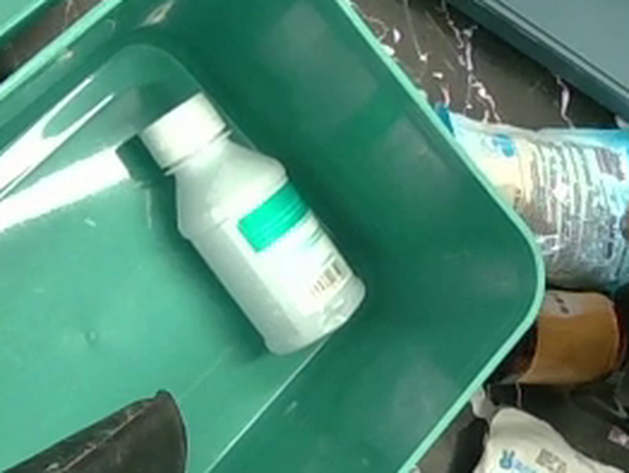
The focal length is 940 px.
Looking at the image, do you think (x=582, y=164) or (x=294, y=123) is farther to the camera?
(x=582, y=164)

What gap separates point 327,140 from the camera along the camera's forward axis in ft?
1.139

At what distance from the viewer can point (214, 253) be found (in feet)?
1.174

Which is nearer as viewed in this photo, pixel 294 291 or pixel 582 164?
pixel 294 291

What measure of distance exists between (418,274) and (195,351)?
95 millimetres

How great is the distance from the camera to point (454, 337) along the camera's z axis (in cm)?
32.4

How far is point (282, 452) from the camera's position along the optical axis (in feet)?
1.144

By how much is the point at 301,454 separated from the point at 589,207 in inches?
7.59

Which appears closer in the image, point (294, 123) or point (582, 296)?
point (294, 123)

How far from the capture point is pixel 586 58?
43.8 cm

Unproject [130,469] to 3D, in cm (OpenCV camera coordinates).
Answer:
(-2.4, 3.2, 13.0)

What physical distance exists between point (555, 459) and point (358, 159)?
0.612ft

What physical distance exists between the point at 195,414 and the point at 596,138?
0.765 feet

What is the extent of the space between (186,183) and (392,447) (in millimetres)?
127

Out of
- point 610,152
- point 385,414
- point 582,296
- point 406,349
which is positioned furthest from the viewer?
point 610,152

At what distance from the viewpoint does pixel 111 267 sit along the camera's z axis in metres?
0.374

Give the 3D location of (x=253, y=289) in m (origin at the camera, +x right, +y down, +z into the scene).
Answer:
(-0.022, 0.020, 0.358)

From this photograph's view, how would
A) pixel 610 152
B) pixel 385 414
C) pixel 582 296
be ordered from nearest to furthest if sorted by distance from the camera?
pixel 385 414 → pixel 582 296 → pixel 610 152

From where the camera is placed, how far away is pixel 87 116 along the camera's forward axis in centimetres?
37.4

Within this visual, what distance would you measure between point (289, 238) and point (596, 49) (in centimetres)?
21.7

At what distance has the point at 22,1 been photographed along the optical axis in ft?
0.858

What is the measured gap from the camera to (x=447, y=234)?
33.4cm

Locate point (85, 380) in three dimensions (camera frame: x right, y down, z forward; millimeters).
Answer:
(-85, 55, 368)
